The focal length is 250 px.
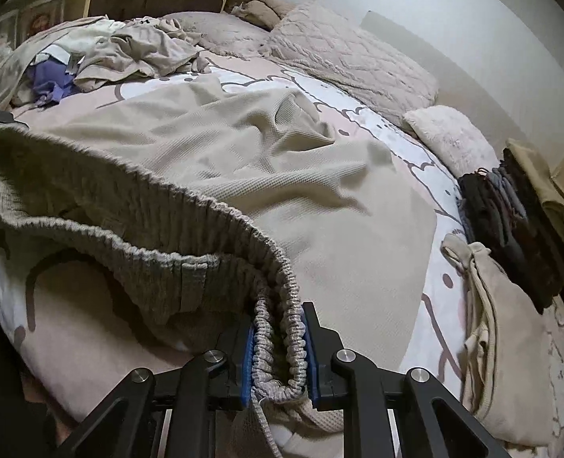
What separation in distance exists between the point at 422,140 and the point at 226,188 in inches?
29.77

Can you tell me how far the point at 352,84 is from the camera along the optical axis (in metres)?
0.741

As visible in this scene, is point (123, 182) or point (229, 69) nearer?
point (123, 182)

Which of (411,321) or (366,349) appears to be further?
(411,321)

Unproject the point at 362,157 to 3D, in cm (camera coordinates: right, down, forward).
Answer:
(11.3, -10.3, 32.6)

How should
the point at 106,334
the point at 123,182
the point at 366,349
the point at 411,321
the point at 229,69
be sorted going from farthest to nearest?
the point at 229,69 > the point at 411,321 > the point at 366,349 > the point at 106,334 > the point at 123,182

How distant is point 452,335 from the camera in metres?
0.222

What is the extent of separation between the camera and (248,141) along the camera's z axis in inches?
11.35

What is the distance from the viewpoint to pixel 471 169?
578 mm

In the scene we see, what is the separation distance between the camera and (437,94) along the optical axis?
787 mm

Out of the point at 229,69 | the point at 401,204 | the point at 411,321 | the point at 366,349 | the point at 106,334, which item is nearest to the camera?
the point at 106,334

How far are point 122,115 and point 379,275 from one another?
38.1cm

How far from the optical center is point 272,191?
0.228m

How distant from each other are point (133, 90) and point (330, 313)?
0.477 metres

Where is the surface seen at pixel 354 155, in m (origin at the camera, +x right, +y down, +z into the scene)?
(0.101, -0.104, 0.323)

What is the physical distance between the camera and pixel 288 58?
0.752 m

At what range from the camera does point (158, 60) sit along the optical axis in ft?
1.239

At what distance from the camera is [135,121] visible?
0.849 ft

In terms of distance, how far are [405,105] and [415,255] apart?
0.689m

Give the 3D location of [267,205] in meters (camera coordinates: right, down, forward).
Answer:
(-0.014, -0.023, 0.232)

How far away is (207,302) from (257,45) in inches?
36.67

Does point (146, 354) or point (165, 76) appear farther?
point (165, 76)

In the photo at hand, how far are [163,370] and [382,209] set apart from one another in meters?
0.321
